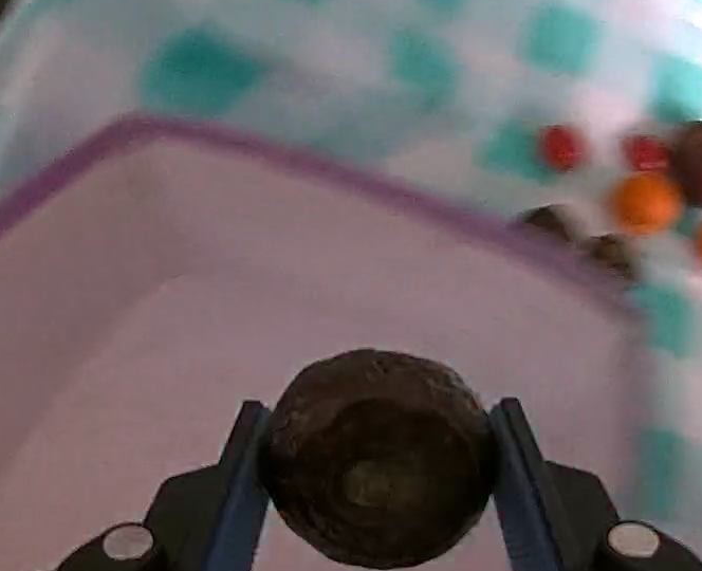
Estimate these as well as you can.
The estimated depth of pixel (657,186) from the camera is 402 mm.
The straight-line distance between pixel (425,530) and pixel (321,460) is 21 mm.
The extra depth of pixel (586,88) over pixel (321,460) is 374 mm.
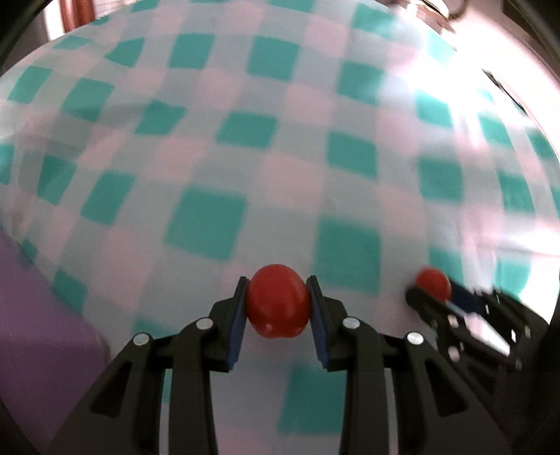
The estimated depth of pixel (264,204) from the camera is 157 mm.
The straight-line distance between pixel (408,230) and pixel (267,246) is 123 mm.
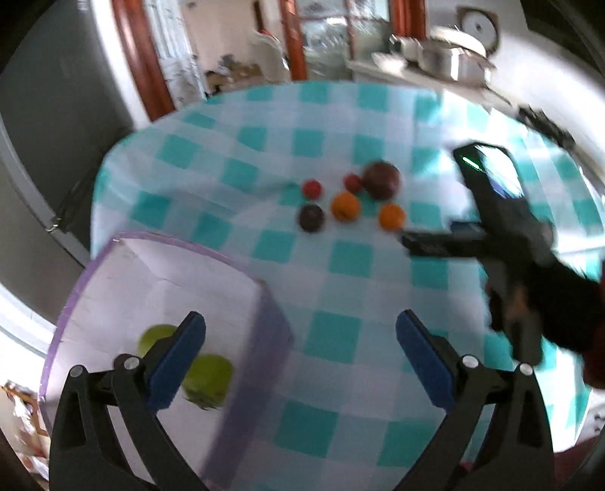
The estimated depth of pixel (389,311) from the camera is 259 mm.
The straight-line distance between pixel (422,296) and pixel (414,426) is 160 mm.
